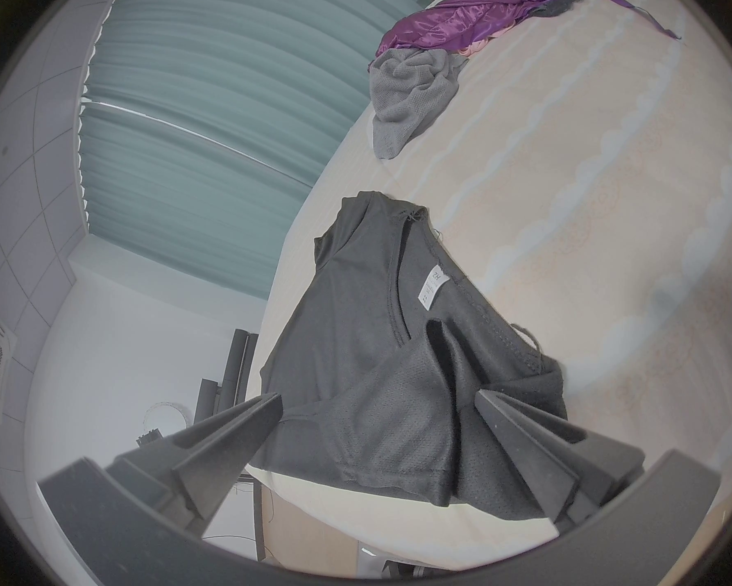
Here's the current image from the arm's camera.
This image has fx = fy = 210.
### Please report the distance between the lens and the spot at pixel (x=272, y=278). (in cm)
237.9 cm

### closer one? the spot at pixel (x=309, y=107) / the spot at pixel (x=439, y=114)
the spot at pixel (x=439, y=114)

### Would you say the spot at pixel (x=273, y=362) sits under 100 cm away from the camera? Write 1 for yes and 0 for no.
1

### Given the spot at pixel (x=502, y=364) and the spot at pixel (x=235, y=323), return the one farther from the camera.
the spot at pixel (x=235, y=323)

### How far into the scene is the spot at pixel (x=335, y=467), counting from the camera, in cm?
17.9 cm

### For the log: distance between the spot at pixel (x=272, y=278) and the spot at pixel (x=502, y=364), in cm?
257.4 cm

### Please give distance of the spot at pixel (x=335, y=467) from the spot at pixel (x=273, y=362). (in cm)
38.9 cm

